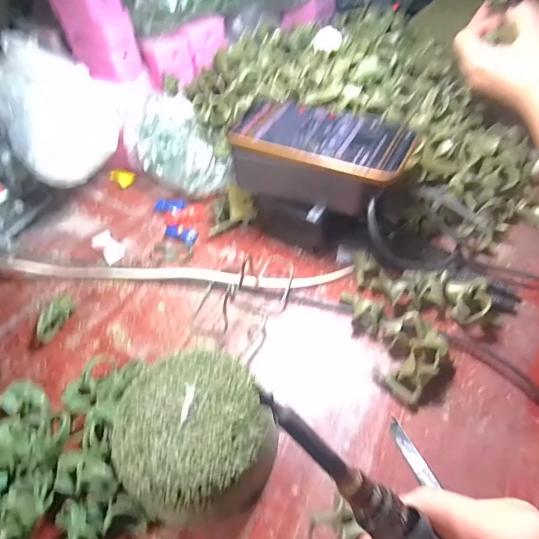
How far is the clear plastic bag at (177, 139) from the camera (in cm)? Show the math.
Endpoints: (127, 152), (229, 152)
True size ≈ 11.9 cm
Apparent size = 229 - 127 = 102 px
Focal length ≈ 390 px
Depth = focal length × true size / apparent size = 390 × 11.9 / 102 = 45.5 cm
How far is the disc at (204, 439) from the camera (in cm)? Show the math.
Endpoints: (193, 350), (193, 524)
True size ≈ 11.9 cm
Apparent size = 524 - 350 = 174 px
Depth = focal length × true size / apparent size = 390 × 11.9 / 174 = 26.7 cm
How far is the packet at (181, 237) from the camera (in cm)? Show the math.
Endpoints: (166, 227), (196, 239)
True size ≈ 3.6 cm
Apparent size = √((196 - 166)² + (239 - 227)²) = 32 px
Depth = focal length × true size / apparent size = 390 × 3.6 / 32 = 43.9 cm
